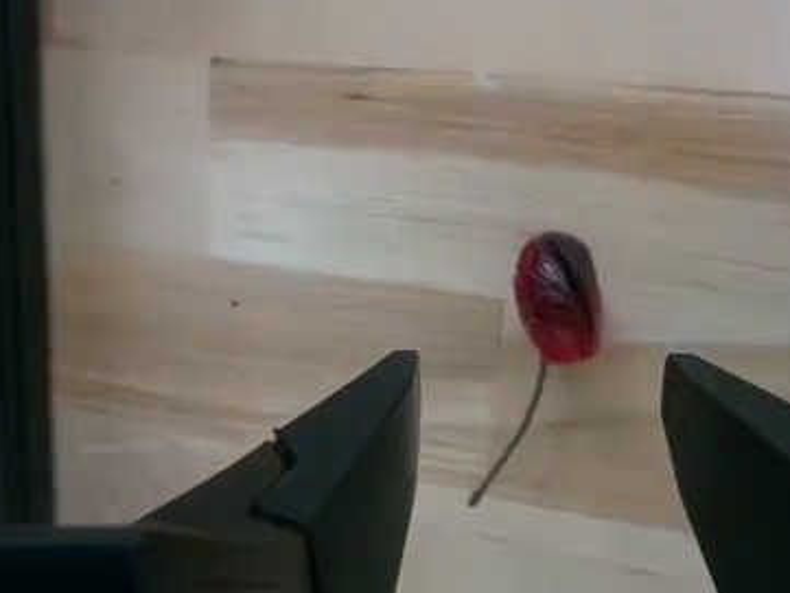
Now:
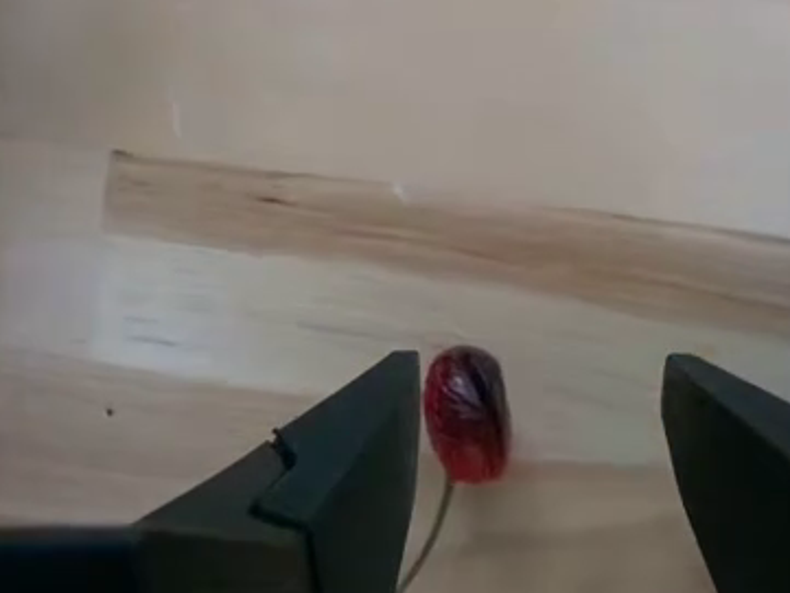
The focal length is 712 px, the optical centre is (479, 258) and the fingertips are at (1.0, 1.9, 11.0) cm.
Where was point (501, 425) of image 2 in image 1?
[592, 310]
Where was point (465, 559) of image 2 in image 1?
[563, 436]
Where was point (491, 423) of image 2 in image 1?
[581, 309]
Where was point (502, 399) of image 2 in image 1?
[593, 284]
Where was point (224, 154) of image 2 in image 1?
[314, 53]
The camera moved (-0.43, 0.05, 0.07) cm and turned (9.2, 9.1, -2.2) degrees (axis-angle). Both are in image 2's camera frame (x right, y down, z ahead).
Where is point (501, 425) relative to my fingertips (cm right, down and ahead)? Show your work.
Match in image 1: (592, 310)
Lens distortion: small
Without the rotation = (592, 310) rotated by (-9.2, -9.1, 2.2) degrees = (475, 428)
Shift in x = 475 − 501 = -26 px
Pixels from centre = 475 − 479 = -4 px
Depth = (focal length × move right − pixels from centre × move ahead) ÷ shift = (712 × (-0.43) − (-4) × 0.07) ÷ (-26) = (-306.16 − (-0.28)) ÷ (-26) = -305.88 ÷ (-26) = 11.8 cm
Right of the camera = (x − centre x) × depth ÷ focal length = (501 − 479) × 11.8 ÷ 712 = 0.4 cm
Down from the camera = (y − centre y) × depth ÷ focal length = (425 − 258) × 11.8 ÷ 712 = 2.8 cm
Offset = (right, down, depth) − fingertips = (0.4, 2.8, 11.8) − (1.0, 1.9, 11.0) = (-0.6, 0.9, 0.8) cm
Would the fingertips close on that exact spot? maybe
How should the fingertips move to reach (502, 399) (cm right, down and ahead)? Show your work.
Match in image 1: (593, 284)
Lens distortion: small
Without the rotation = (593, 284) rotated by (-9.2, -9.1, 2.2) degrees = (477, 402)
Shift in x = 477 − 502 = -25 px
Pixels from centre = 477 − 479 = -2 px
Depth = (focal length × move right − pixels from centre × move ahead) ÷ shift = (712 × (-0.43) − (-2) × 0.07) ÷ (-25) = (-306.16 − (-0.14)) ÷ (-25) = -306.02 ÷ (-25) = 12.2 cm
Right of the camera = (x − centre x) × depth ÷ focal length = (502 − 479) × 12.2 ÷ 712 = 0.4 cm
Down from the camera = (y − centre y) × depth ÷ focal length = (399 − 258) × 12.2 ÷ 712 = 2.4 cm
Offset = (right, down, depth) − fingertips = (0.4, 2.4, 12.2) − (1.0, 1.9, 11.0) = (-0.6, 0.5, 1.2) cm
Would the fingertips close on that exact spot? maybe
